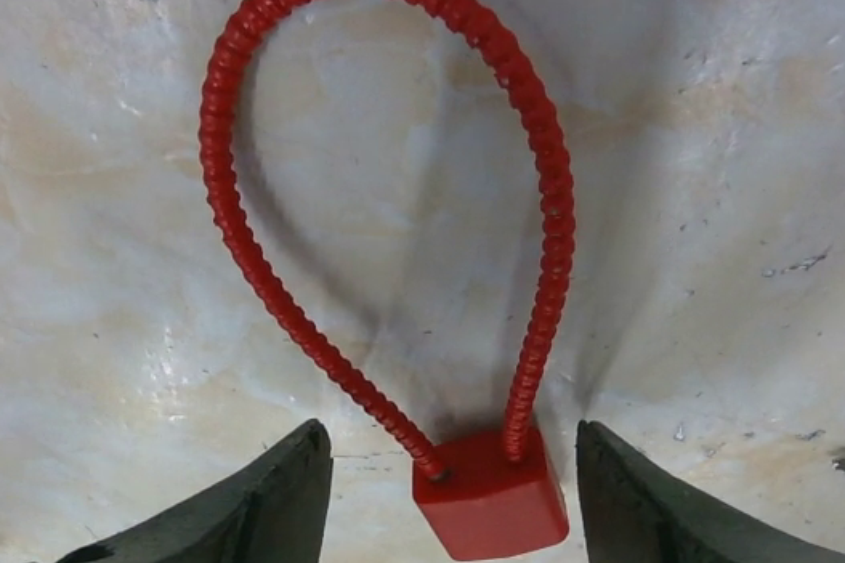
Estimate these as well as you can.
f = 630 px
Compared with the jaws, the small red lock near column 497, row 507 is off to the right.
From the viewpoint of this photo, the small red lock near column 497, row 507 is 15 centimetres away.
